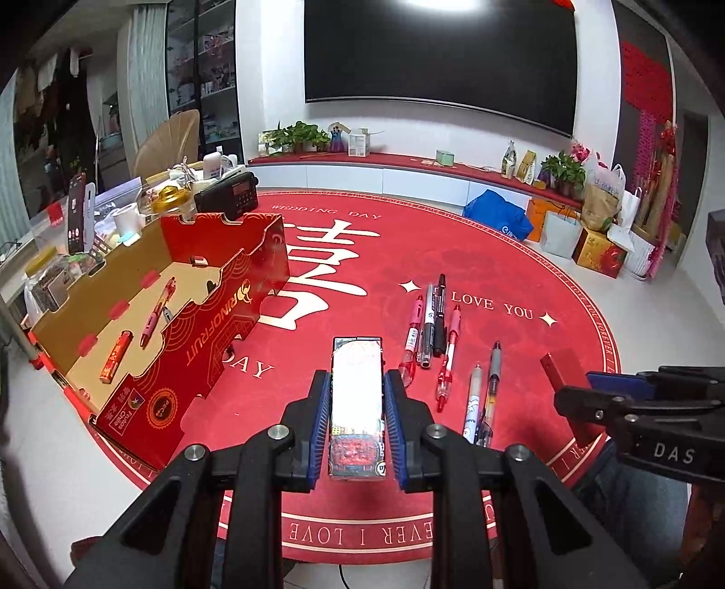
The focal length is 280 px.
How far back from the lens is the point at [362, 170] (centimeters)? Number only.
166.3

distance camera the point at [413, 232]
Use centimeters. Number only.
47.5

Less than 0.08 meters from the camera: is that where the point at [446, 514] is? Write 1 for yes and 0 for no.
1

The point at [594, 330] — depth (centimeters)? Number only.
28.4

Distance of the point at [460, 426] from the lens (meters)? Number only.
0.204

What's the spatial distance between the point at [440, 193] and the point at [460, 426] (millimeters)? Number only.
1685

